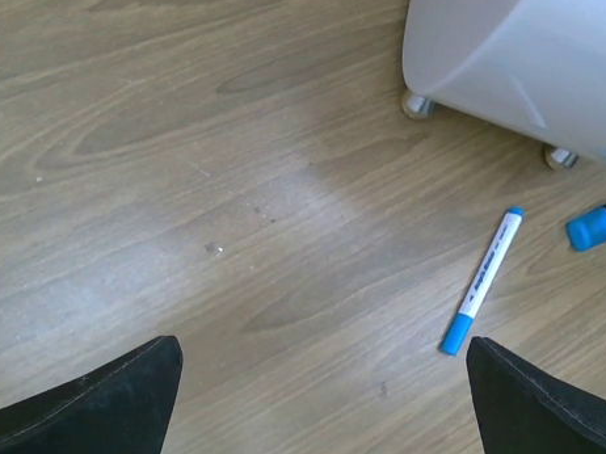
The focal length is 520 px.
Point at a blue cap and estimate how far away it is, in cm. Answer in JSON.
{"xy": [590, 230], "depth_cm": 39.8}
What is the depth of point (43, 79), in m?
0.306
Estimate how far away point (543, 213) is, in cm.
40.5
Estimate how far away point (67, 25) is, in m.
0.310
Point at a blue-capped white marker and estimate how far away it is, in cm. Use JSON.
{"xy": [505, 234], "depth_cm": 38.5}
